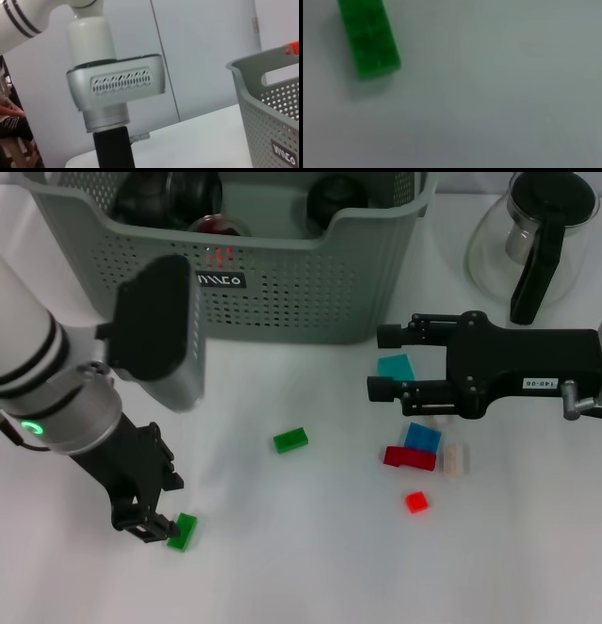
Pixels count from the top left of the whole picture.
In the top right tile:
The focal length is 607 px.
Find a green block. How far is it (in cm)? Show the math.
Position in the image: (368, 31)
Edges: (346, 39), (391, 27)
Span in pixels = sqrt((391 - 346)**2 + (39 - 27)**2) = 47 px
True span ~ 1.7 cm
Depth = focal length * true span / span in pixels = 607 * 1.7 / 47 = 22.0 cm
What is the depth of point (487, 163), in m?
0.225
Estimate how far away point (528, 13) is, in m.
0.243
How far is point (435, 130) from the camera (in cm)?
22.6
